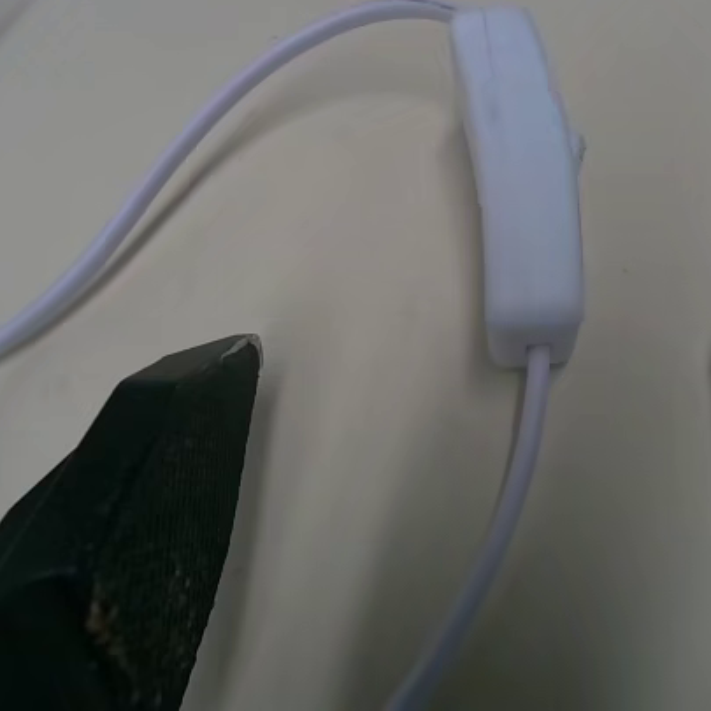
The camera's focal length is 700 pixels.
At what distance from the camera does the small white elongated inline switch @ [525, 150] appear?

10.4 cm

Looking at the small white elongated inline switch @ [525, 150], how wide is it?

1.5 cm

